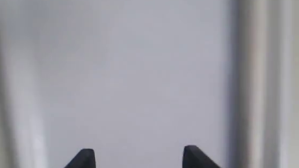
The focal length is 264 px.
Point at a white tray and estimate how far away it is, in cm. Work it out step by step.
Position in the image: (125, 72)
Opposite edges: (9, 104), (228, 104)
Span in pixels = 228 - 9 = 219 px
Physical span ~ 16.6 cm
Depth = focal length * physical span / span in pixels = 264 * 16.6 / 219 = 20.0 cm
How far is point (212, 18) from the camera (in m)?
0.190
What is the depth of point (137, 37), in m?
0.192
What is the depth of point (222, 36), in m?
0.192
